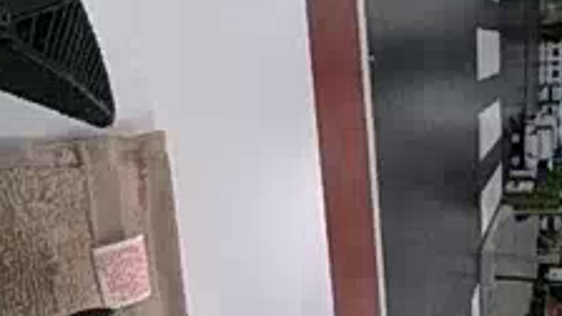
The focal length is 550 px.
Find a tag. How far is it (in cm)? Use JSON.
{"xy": [121, 269], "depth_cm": 22.2}
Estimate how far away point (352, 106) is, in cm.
267.7
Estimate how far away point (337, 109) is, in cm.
250.1
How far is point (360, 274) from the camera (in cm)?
282.6
